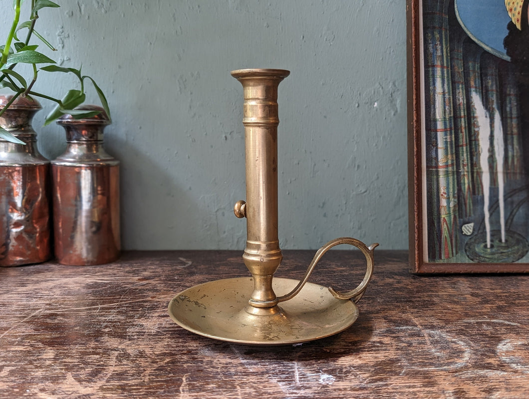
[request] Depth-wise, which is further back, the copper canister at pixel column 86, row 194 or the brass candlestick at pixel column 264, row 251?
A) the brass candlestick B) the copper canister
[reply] B
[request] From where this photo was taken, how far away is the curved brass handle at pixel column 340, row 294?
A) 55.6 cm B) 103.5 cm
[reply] A
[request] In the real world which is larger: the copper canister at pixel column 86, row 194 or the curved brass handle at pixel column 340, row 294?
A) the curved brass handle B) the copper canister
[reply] B
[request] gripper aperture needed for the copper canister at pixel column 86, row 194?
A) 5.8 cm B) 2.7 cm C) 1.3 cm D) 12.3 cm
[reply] A
